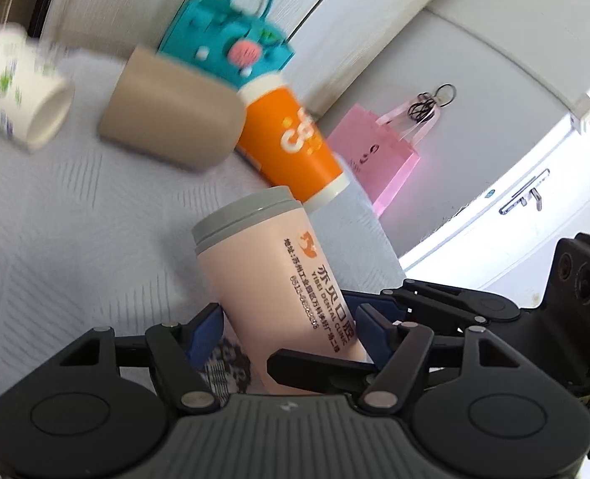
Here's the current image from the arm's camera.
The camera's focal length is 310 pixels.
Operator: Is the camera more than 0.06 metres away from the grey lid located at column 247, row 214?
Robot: Yes
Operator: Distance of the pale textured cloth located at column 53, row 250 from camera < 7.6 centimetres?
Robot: No
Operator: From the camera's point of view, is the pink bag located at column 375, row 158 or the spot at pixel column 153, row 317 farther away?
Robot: The pink bag located at column 375, row 158
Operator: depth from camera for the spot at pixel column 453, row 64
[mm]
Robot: 788 millimetres
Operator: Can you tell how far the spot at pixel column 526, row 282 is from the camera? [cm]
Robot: 136.0 centimetres
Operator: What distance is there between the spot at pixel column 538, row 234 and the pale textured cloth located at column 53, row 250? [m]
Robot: 1.672 metres
